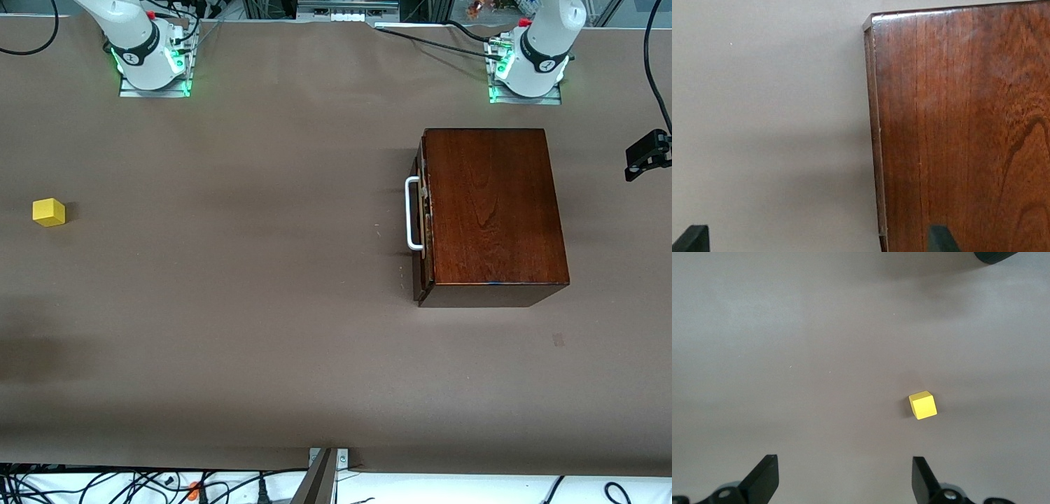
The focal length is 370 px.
- remaining TCP advance to the box at x=1011, y=147: 20.6 cm.
- lateral correction for the box at x=1011, y=147: Right.
